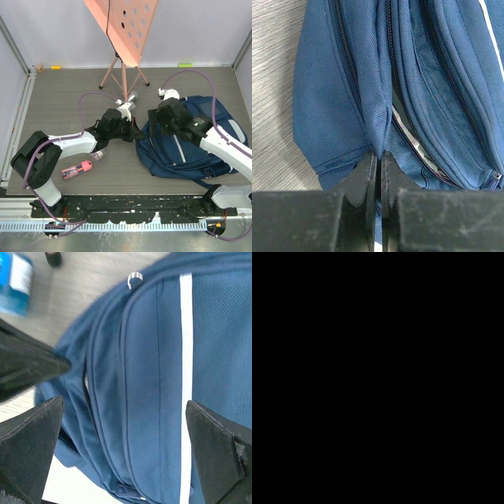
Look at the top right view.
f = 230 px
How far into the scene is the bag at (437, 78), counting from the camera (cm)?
Close to 15.7 cm.
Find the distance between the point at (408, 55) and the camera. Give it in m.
About 0.133 m from the camera.
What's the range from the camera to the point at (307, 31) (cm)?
About 16.1 cm from the camera.
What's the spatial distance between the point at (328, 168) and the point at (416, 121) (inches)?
Best guess: 2.8 in.
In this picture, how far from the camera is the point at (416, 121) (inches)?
Looks like 5.9 in.
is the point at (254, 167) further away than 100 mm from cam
Yes.
